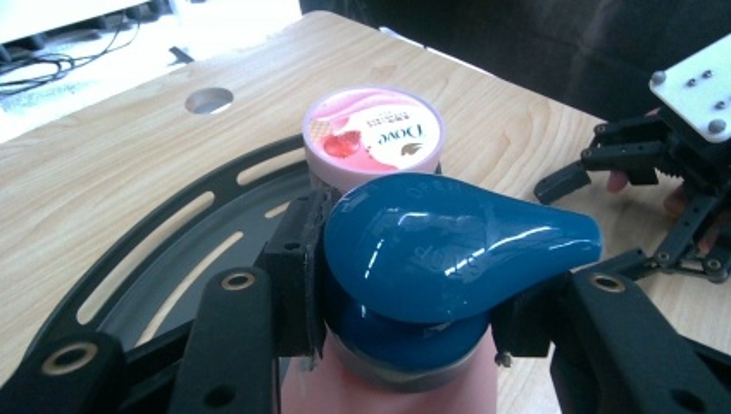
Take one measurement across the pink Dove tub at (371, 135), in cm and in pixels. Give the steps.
Actual span ≈ 9.6 cm
Edges: (306, 150), (440, 118)
Span in pixels = √((440 - 306)² + (150 - 118)²) = 138 px
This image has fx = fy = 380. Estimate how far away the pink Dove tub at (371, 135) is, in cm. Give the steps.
Depth = focal length × actual span / span in pixels = 380 × 9.6 / 138 = 26.4 cm
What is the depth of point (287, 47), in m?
0.475
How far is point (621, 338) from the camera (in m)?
0.057
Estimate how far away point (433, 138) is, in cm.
24.8
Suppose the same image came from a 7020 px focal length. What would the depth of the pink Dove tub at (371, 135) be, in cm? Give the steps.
Depth = focal length × actual span / span in pixels = 7020 × 9.6 / 138 = 488.3 cm
